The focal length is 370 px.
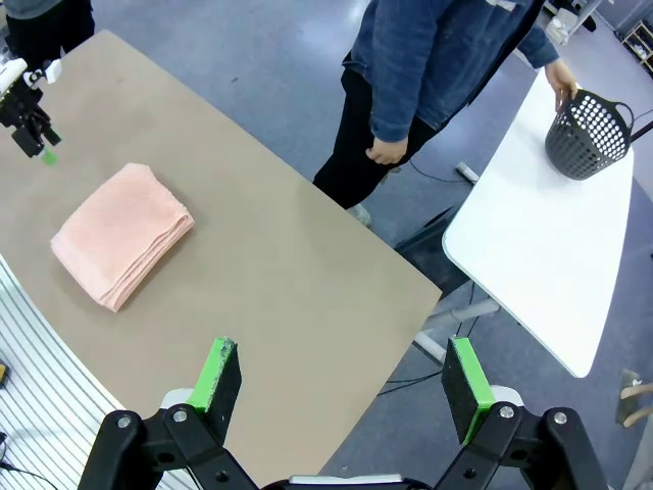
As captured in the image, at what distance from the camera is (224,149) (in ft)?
2.525

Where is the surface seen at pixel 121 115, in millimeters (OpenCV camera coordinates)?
(-489, -324, 742)

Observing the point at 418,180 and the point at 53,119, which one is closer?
the point at 53,119

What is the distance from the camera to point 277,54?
199.5 cm

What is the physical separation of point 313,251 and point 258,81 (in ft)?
5.071

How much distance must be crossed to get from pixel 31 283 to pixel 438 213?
1799mm

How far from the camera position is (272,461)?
601mm

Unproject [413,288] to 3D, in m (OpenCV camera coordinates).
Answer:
(0.183, 0.077, 0.768)

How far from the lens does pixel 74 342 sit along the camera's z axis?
58.3 cm

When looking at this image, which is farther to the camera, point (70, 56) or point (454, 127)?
point (454, 127)

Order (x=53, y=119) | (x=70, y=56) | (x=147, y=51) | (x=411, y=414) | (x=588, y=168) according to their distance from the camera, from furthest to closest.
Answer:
(x=147, y=51) > (x=411, y=414) > (x=588, y=168) > (x=70, y=56) > (x=53, y=119)

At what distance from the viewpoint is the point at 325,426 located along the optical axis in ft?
2.111

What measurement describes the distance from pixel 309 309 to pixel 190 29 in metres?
2.137

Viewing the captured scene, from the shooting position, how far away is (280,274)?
0.714 m

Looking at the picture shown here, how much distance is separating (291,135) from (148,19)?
137.8 cm

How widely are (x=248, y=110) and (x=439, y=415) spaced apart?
5.968ft

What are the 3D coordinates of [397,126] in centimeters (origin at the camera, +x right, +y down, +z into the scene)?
(14.2, -25.5, 71.0)

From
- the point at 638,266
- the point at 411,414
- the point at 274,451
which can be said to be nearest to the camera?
the point at 274,451

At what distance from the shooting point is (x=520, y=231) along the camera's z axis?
89.6 cm

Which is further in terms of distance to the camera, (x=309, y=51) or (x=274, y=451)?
(x=309, y=51)

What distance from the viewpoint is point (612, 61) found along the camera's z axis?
3045 mm

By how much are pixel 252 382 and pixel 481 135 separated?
2.117 m

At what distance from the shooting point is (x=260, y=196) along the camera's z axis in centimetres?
75.5
